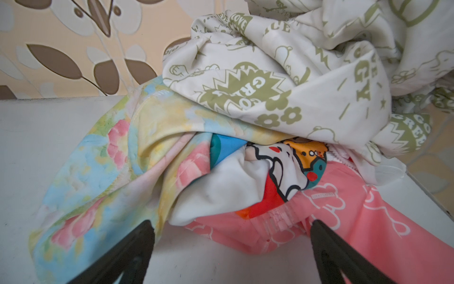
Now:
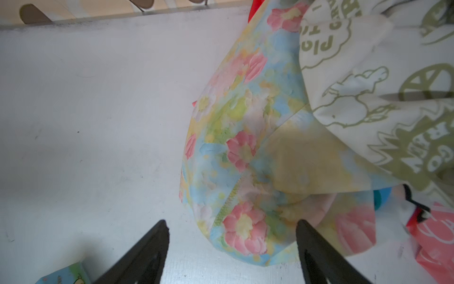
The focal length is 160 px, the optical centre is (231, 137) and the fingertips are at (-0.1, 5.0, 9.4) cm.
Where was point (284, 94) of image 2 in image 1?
[154, 83]
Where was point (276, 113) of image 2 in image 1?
[145, 93]
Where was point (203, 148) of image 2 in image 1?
[83, 140]
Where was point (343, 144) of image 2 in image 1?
[189, 105]
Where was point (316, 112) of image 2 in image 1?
[165, 79]
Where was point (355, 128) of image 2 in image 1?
[184, 80]
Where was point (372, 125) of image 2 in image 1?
[195, 77]
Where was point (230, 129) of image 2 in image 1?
[113, 118]
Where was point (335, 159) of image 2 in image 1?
[179, 112]
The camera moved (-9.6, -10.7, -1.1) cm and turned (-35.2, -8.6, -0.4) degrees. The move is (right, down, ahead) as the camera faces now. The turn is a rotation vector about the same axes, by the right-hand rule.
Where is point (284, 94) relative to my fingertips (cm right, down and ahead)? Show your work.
In image 1: (154, 83)
Lens distortion: small
Without the rotation = (154, 83) rotated by (35.2, 8.6, 0.4) degrees = (149, -69)
Parallax in y = -69 − 94 = -163 px
Pixels from centre = -69 − 137 = -206 px
Depth = (focal length × move down − pixels from centre × move ahead) ÷ parallax = (160 × (-10.7) − (-206) × (-1.1)) ÷ (-163) = (-1712 − 226.6) ÷ (-163) = -1938.6 ÷ (-163) = 11.9 cm
Right of the camera ≈ 3.9 cm
Down from the camera ≈ -3.0 cm
From the fingertips = (right, down, depth) − fingertips = (3.9, -3.0, 11.9) − (-0.1, 5.0, 9.4) = (4.0, -8.0, 2.5) cm
Between the fingers? no
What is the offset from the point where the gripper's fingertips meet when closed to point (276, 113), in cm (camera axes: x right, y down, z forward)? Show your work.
In image 1: (145, 93)
Lens distortion: small
Without the rotation = (145, 93) rotated by (35.2, 8.6, 0.4) degrees = (143, -46)
Parallax in y = -46 − 113 = -159 px
Pixels from centre = -46 − 137 = -183 px
Depth = (focal length × move down − pixels from centre × move ahead) ÷ parallax = (160 × (-10.7) − (-183) × (-1.1)) ÷ (-159) = (-1712 − 201.3) ÷ (-159) = -1913.3 ÷ (-159) = 12.0 cm
Right of the camera = (x − centre x) × depth ÷ focal length = (276 − 231) × 12.0 ÷ 160 = 3.4 cm
Down from the camera = (y − centre y) × depth ÷ focal length = (113 − 137) × 12.0 ÷ 160 = -1.8 cm
From the fingertips = (right, down, depth) − fingertips = (3.4, -1.8, 12.0) − (-0.1, 5.0, 9.4) = (3.5, -6.8, 2.6) cm
Between the fingers? no
